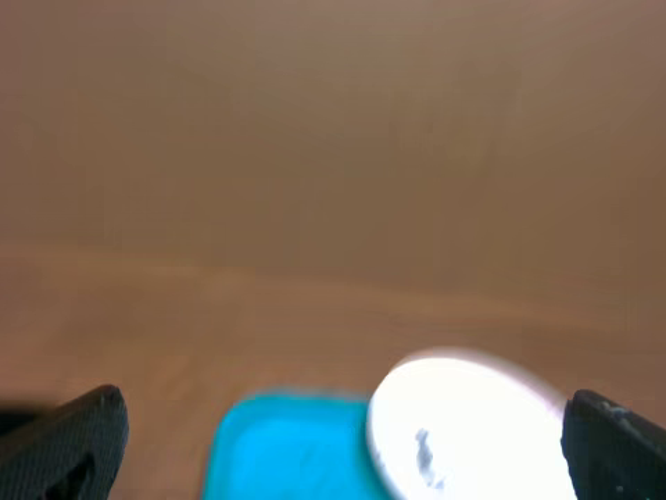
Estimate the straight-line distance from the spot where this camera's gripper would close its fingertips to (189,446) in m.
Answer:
0.285

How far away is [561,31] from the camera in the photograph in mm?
572

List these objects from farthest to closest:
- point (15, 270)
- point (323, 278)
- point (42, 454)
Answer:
point (323, 278)
point (15, 270)
point (42, 454)

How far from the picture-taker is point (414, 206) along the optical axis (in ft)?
2.092

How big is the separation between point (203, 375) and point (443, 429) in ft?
0.711

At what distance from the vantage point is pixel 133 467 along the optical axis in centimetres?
31.0

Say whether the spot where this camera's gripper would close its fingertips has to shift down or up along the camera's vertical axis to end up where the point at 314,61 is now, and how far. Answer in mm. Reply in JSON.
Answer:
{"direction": "up", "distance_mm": 262}

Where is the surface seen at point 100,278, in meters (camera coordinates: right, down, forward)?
(-0.272, 0.033, 0.533)

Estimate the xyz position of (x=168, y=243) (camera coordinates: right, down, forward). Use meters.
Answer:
(-0.220, -0.008, 0.610)

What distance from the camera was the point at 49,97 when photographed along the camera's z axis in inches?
20.70

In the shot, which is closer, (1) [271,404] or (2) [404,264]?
(1) [271,404]

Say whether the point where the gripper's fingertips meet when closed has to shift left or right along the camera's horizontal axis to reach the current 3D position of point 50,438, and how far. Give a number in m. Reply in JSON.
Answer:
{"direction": "left", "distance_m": 0.047}

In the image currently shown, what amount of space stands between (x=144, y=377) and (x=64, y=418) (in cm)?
34.9

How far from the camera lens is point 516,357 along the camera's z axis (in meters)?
0.546

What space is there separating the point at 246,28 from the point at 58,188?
302mm

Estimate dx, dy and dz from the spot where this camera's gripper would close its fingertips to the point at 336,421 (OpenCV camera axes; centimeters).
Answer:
(0.1, 10.9, 28.1)

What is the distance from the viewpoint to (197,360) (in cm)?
43.0

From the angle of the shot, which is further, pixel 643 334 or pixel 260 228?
pixel 643 334

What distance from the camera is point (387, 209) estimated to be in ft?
2.078

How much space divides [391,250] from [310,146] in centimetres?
19.2

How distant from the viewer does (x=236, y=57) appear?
0.535 meters

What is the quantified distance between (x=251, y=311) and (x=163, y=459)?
0.739 feet

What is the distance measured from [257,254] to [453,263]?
0.957 feet

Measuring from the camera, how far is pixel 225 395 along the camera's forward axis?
393mm

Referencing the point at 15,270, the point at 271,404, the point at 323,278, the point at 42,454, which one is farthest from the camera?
the point at 323,278

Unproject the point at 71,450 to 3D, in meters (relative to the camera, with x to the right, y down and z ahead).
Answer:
(-0.045, 0.034, 0.078)

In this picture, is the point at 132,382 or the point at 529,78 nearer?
the point at 132,382
